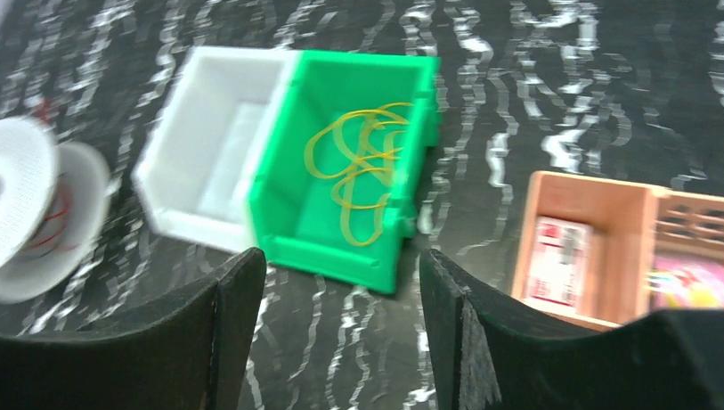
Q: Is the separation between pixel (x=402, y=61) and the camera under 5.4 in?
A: Nope
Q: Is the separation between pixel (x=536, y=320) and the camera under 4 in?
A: Yep
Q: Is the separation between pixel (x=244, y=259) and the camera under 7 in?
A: Yep
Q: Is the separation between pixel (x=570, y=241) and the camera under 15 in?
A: Yep
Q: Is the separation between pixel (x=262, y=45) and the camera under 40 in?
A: Yep
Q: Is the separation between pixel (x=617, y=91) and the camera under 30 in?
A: Yep
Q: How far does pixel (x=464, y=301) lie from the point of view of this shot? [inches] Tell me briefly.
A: About 3.5 in.
